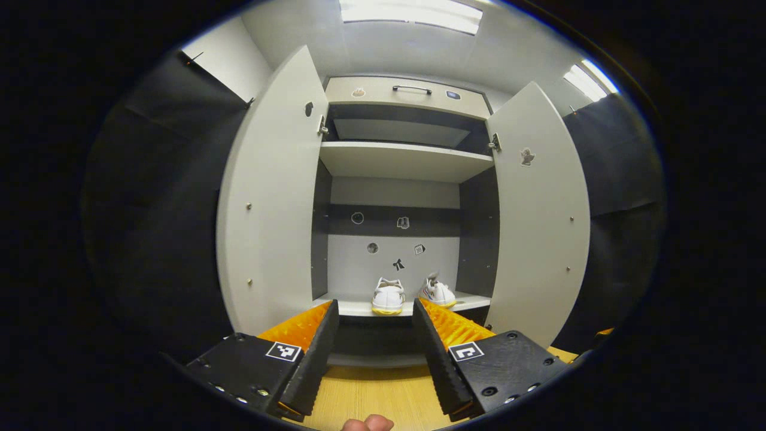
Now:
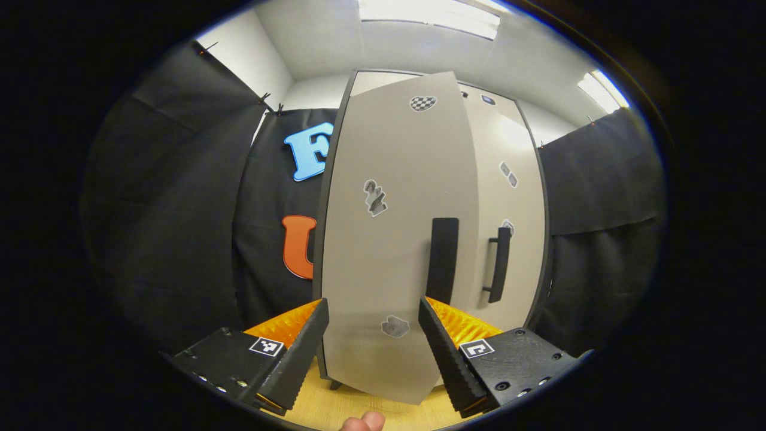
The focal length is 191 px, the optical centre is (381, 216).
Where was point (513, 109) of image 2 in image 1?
[480, 102]
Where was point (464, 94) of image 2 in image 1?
[428, 92]
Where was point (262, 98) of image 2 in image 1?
[248, 103]
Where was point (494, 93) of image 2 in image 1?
[460, 88]
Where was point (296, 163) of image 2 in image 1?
hidden
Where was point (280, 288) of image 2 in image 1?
hidden
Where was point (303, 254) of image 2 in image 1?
hidden
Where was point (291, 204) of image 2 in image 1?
hidden
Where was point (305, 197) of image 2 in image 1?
hidden
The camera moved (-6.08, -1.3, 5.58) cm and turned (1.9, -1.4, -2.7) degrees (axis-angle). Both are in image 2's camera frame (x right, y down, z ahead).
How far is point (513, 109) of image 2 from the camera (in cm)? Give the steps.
Same point in image 1: (480, 102)
Lens distortion: too large to triangulate
Estimated depth ≈ 39.6 cm
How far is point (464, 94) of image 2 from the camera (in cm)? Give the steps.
Same point in image 1: (428, 92)
Lens distortion: too large to triangulate
Estimated depth ≈ 37.9 cm
